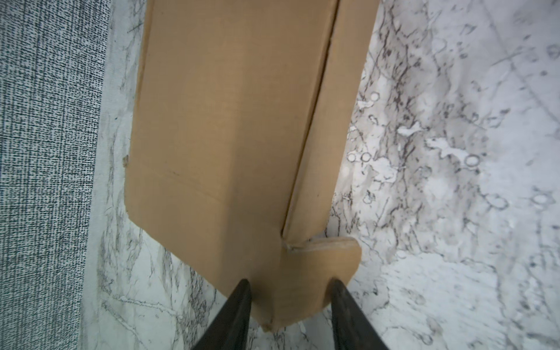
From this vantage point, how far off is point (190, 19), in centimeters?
12.2

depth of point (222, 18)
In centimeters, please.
10.6

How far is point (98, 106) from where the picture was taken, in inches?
13.1

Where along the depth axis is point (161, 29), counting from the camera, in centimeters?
14.3

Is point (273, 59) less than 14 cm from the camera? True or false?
True.

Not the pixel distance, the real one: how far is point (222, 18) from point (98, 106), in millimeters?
364

